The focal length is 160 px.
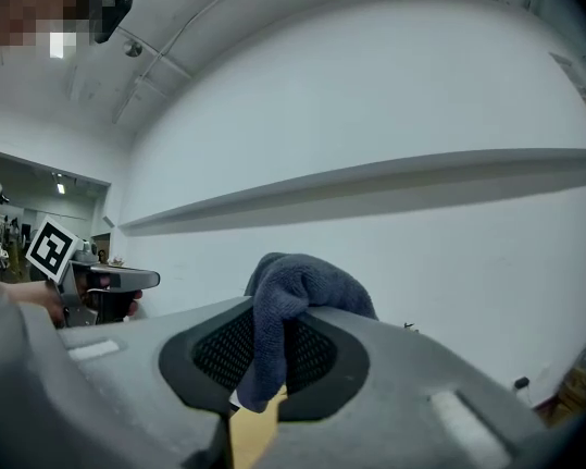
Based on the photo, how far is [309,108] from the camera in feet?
2.04

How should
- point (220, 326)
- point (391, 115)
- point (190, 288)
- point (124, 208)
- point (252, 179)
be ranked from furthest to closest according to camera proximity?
point (124, 208) → point (190, 288) → point (252, 179) → point (391, 115) → point (220, 326)

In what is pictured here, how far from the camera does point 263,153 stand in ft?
2.28

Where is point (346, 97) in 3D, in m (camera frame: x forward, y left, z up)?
(0.559, -0.248, 0.578)

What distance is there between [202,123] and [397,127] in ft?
3.98

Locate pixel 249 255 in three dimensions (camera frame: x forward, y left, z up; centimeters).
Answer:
(88.2, 23.8, -11.7)

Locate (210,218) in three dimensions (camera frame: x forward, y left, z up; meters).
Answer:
(1.023, 0.560, 0.105)

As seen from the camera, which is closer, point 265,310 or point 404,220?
point 265,310

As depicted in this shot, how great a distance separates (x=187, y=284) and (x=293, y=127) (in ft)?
4.17

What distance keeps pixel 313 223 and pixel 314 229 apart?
0.03 m

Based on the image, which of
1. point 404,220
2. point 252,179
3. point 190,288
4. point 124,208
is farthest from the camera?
point 124,208

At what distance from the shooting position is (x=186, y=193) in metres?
0.91

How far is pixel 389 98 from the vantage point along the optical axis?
1.613 feet

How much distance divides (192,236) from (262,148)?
2.746ft

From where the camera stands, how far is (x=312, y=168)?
601mm

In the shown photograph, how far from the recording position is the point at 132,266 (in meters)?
1.63

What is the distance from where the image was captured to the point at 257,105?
737mm

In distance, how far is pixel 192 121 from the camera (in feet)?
3.25

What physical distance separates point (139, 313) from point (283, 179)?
2.45 m

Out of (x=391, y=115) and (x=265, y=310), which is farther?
(x=391, y=115)

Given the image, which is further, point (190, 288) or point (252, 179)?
point (190, 288)

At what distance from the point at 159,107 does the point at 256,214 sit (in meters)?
2.40

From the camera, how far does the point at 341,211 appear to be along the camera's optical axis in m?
0.71
